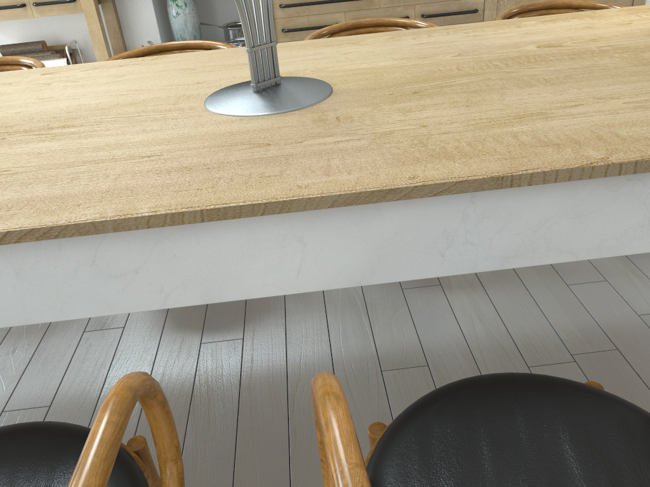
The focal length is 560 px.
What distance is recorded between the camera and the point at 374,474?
73 centimetres

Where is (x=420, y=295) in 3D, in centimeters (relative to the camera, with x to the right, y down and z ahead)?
(31, 22, 184)

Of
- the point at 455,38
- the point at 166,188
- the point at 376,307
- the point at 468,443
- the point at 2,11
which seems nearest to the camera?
the point at 468,443

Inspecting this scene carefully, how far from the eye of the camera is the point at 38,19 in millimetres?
4170

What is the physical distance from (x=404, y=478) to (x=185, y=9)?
4.19 meters

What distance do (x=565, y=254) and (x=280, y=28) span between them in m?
3.38

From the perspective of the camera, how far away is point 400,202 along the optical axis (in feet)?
2.64

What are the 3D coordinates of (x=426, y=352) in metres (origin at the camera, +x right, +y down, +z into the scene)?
(0.29, 0.36, 1.61)

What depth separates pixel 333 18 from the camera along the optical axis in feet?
12.7

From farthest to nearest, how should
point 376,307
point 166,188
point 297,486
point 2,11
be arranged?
point 2,11 > point 376,307 > point 297,486 > point 166,188

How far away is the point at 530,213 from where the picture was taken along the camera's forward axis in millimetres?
833

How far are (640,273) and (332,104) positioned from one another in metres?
1.33

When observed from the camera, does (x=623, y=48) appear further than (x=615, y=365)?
No

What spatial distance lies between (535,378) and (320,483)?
642 mm

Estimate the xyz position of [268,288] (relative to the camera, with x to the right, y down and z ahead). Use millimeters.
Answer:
(-87, 95, 861)

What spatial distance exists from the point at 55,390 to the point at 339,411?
4.40ft

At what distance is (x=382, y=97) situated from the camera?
108 cm

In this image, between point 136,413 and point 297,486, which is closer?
point 297,486

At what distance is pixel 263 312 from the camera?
183 centimetres

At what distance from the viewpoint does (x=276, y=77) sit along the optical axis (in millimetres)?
1158

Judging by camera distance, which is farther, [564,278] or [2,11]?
[2,11]

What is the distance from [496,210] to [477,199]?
1.4 inches

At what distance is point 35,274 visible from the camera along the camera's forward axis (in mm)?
816
